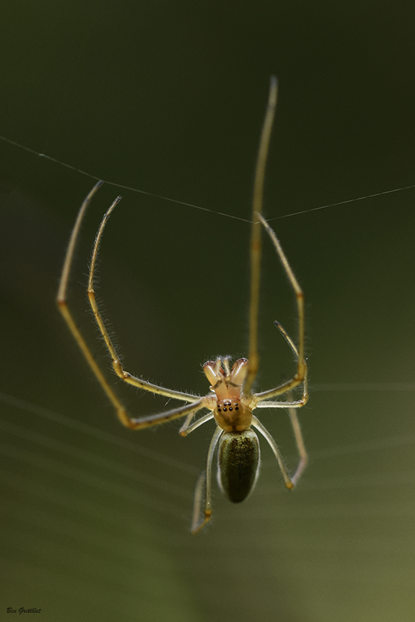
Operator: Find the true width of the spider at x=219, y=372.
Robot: 12 mm
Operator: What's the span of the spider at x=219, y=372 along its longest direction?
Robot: 24 mm
